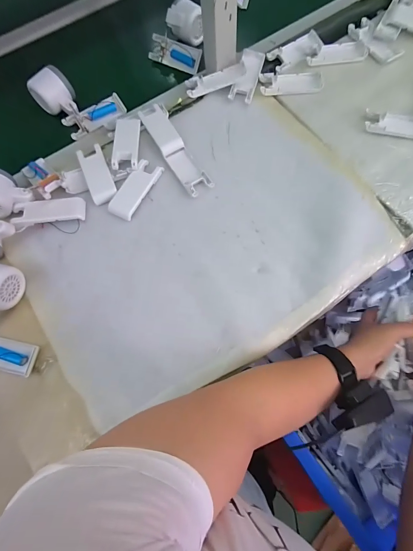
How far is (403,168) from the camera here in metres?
0.422

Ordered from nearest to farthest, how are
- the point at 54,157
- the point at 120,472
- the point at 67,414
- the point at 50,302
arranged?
the point at 120,472, the point at 67,414, the point at 50,302, the point at 54,157

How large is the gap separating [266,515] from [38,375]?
0.308m

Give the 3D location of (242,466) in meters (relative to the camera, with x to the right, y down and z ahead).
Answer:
(0.033, 0.176, 0.264)

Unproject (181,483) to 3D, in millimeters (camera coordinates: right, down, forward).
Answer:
(-15, 126, 173)

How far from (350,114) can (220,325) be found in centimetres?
38.9

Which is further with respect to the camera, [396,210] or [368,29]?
[368,29]

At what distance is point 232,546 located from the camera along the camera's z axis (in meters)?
0.195

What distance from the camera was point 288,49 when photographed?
0.497m

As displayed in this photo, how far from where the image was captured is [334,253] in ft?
1.259

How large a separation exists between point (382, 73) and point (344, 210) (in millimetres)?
277

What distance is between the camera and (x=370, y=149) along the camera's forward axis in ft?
1.425

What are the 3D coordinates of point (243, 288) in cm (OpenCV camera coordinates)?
(5.0, 1.8, 38.8)

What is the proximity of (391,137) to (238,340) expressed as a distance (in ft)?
1.273

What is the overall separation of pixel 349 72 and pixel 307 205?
0.266m

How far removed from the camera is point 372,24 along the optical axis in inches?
19.59

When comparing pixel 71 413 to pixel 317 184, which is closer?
pixel 71 413

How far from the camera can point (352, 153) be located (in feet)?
1.423

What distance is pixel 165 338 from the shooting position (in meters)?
0.373

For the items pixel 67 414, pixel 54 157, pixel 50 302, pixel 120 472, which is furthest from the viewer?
pixel 54 157

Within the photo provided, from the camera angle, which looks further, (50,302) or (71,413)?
(50,302)

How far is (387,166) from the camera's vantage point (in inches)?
16.72

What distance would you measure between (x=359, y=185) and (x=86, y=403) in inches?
18.60
